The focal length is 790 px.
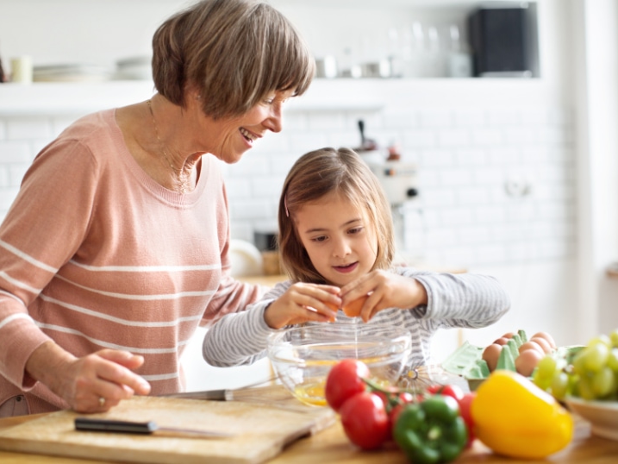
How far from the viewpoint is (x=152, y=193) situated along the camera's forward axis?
1.75 meters

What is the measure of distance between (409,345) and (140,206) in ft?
2.22

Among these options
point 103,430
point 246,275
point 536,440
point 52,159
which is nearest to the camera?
point 536,440

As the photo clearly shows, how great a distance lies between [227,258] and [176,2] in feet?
7.50

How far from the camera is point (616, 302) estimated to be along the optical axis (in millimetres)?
4506

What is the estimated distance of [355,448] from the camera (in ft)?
3.80

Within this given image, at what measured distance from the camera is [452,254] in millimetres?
4393

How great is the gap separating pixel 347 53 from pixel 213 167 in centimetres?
243

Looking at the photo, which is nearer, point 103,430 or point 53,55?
point 103,430

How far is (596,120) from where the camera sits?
4.45 m

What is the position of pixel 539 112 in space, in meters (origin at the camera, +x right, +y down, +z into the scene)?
(1.32, -0.68, 4.51)

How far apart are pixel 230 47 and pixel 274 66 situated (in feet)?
0.32

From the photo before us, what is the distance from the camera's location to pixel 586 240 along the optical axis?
178 inches

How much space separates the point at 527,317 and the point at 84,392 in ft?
11.8

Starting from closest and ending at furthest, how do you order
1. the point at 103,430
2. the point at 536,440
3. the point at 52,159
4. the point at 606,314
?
1. the point at 536,440
2. the point at 103,430
3. the point at 52,159
4. the point at 606,314

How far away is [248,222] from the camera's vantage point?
13.2ft

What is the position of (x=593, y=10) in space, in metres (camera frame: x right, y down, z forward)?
(1.59, -1.24, 4.40)

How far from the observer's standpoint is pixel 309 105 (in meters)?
4.04

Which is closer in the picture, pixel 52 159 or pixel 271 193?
pixel 52 159

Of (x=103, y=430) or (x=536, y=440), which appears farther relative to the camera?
(x=103, y=430)

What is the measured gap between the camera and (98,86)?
3.75 meters

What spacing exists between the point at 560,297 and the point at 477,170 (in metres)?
0.91

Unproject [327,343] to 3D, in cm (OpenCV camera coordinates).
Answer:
(4, 21, 151)
